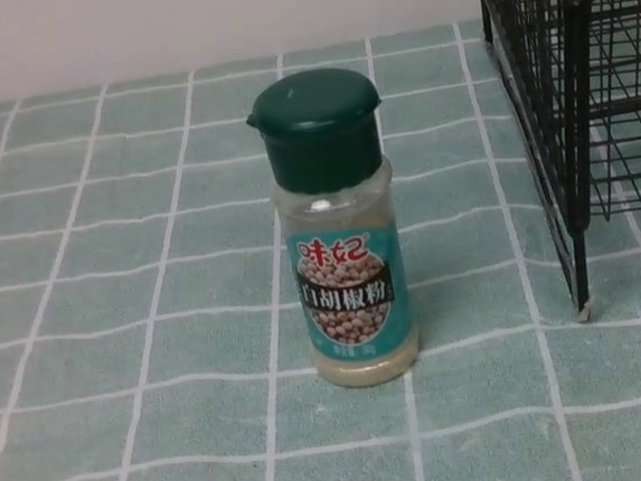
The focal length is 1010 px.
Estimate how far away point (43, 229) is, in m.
0.448
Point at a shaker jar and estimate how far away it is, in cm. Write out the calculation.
Position in the image: (342, 233)
Edges: (303, 71), (386, 382)
Apparent span = √((386 − 303)² + (382 − 71)²) = 322 px
Real span ≈ 10.5 cm
Depth = focal length × real span / apparent span = 1010 × 10.5 / 322 = 32.9 cm
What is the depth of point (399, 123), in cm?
48.2
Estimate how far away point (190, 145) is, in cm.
49.1
